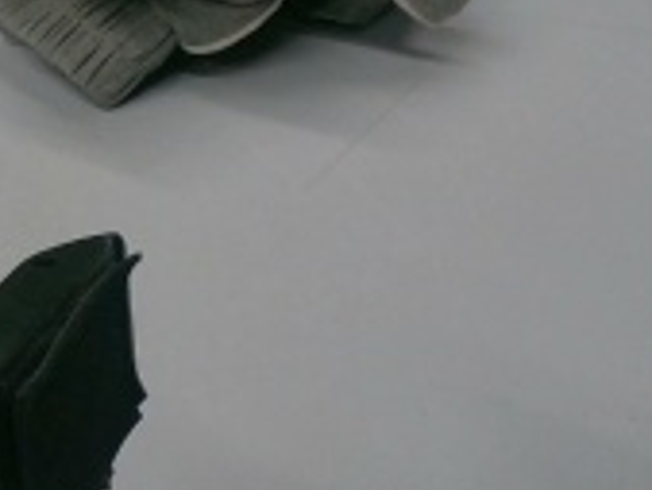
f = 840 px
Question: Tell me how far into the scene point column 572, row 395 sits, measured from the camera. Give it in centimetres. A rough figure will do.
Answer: 18

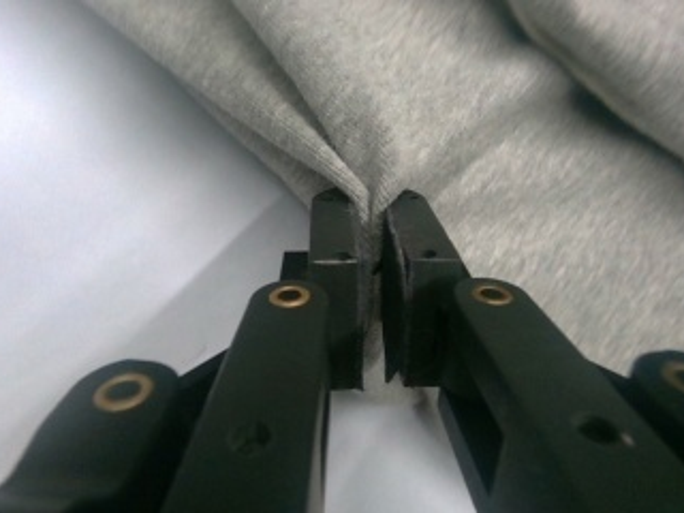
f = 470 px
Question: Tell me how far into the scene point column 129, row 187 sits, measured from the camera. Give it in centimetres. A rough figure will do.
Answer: 11

